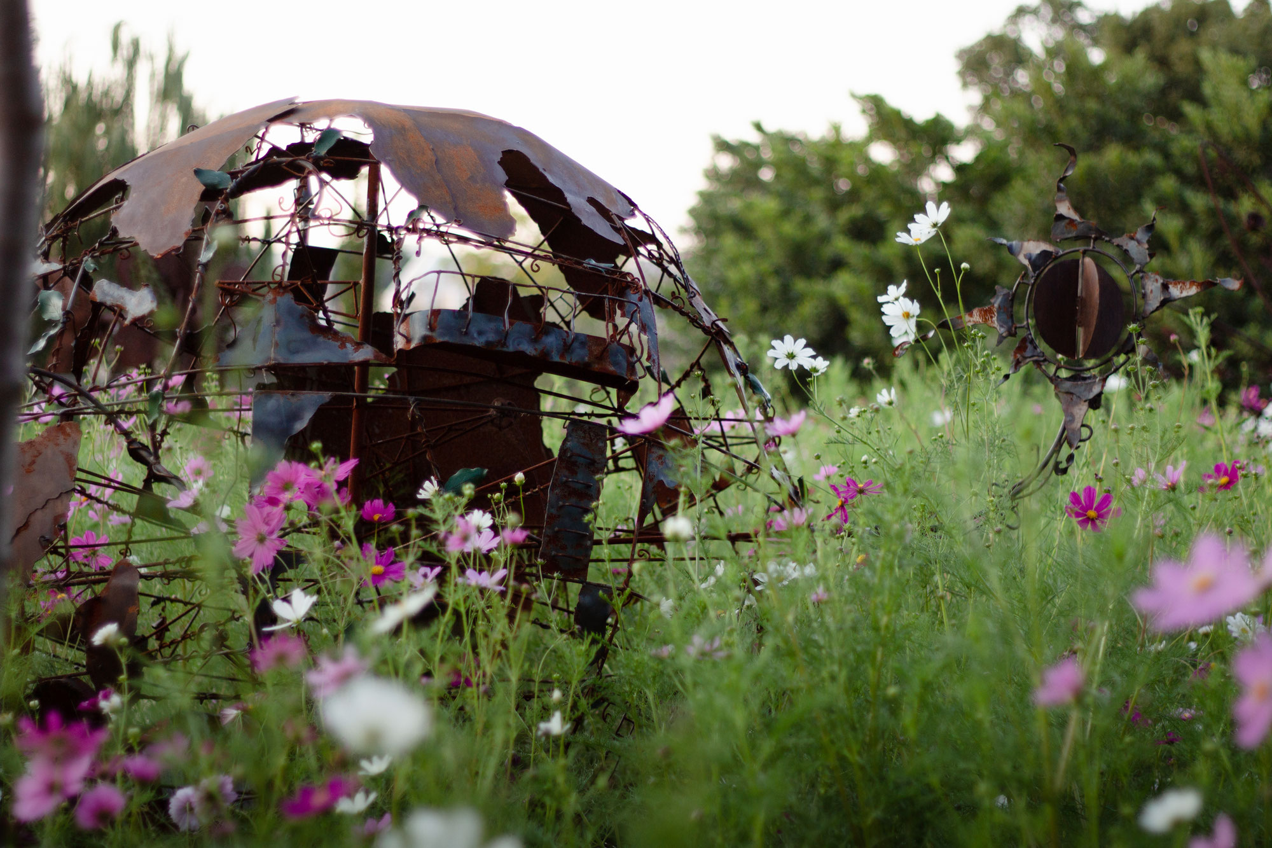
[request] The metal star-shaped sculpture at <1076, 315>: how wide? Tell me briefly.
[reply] The metal star-shaped sculpture at <1076, 315>: about 1.3 ft.
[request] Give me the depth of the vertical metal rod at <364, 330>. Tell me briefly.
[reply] 4.8 ft or so.
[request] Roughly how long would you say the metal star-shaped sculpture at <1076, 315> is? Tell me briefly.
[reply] Best guess, 1.9 ft.
